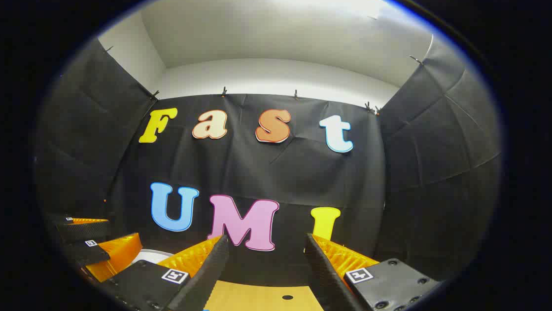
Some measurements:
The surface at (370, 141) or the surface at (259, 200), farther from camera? surface at (370, 141)
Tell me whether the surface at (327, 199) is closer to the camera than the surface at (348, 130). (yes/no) yes
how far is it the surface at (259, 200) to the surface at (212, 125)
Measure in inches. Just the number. 21.6
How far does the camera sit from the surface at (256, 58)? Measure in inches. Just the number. 67.7
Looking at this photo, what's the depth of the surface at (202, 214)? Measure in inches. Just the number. 26.3
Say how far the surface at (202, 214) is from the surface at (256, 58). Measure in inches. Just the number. 82.3
